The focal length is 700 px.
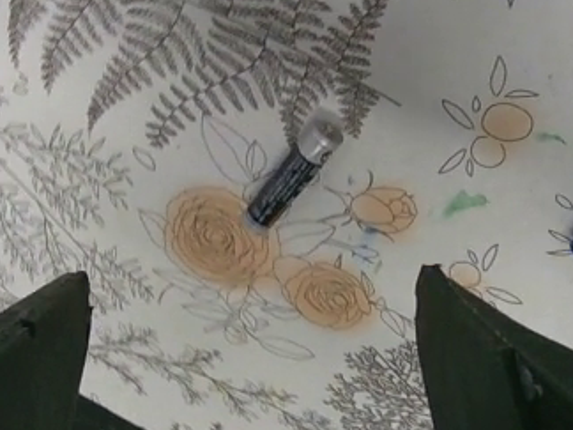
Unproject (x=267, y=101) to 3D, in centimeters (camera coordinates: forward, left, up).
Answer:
(19.9, 0.5, 3.2)

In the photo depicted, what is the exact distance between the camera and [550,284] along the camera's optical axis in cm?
20.6

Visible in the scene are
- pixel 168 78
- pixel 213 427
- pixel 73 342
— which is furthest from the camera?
pixel 213 427

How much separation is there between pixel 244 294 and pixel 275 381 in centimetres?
4.1

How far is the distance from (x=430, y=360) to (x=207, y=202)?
0.335ft

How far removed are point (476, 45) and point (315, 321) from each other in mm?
108

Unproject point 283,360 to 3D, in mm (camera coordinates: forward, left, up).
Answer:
(252, 1, -52)

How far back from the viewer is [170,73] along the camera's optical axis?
20.2 cm

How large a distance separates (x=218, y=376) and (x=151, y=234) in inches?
2.56

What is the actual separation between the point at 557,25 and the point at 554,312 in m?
0.087

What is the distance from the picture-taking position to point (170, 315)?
0.841 feet

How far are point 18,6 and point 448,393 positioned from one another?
163mm

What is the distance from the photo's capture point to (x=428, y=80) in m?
0.183

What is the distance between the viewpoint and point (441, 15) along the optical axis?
17.4 centimetres

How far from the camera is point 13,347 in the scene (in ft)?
0.346

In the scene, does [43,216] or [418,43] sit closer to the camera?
[418,43]

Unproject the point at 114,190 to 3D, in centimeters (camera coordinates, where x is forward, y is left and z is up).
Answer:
(23.1, 5.8, 0.8)

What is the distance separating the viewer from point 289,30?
186 millimetres

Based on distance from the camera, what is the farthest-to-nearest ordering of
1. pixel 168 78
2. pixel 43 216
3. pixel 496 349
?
pixel 43 216 > pixel 168 78 > pixel 496 349

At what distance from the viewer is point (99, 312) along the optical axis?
265 millimetres

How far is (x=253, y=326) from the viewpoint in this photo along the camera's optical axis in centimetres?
24.7

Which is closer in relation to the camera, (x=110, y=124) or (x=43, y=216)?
(x=110, y=124)

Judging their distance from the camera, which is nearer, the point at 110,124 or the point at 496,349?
the point at 496,349
